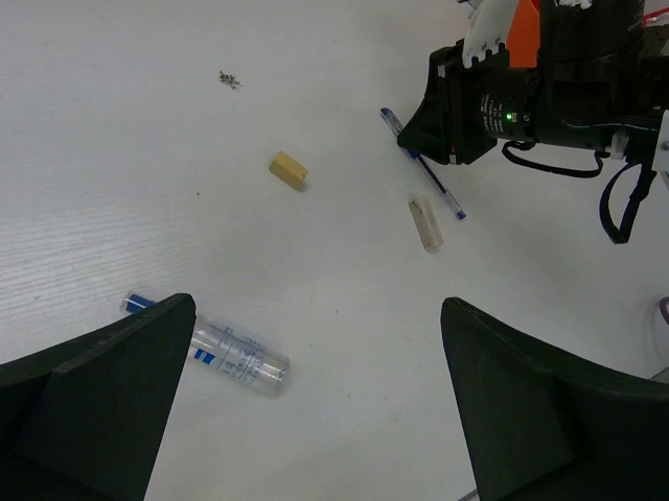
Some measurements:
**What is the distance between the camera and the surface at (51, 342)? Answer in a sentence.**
The picture puts the surface at (51, 342) at a depth of 286 mm.

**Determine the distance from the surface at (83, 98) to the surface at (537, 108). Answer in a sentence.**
The surface at (537, 108) lies at a distance from the surface at (83, 98) of about 363 mm.

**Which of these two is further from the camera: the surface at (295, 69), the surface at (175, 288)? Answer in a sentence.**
Of the surface at (295, 69) and the surface at (175, 288), the more distant from the viewpoint is the surface at (295, 69).

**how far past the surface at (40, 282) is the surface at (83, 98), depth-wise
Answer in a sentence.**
Along the viewing axis, the surface at (83, 98) lies beyond the surface at (40, 282) by 46 mm.

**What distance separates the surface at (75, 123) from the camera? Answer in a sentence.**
The picture puts the surface at (75, 123) at a depth of 332 mm.

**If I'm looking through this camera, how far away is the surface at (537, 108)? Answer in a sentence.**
In camera coordinates, the surface at (537, 108) has a depth of 298 mm.

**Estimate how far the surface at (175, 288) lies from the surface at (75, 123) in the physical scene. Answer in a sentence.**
The actual distance between the surface at (75, 123) and the surface at (175, 288) is close to 160 mm.

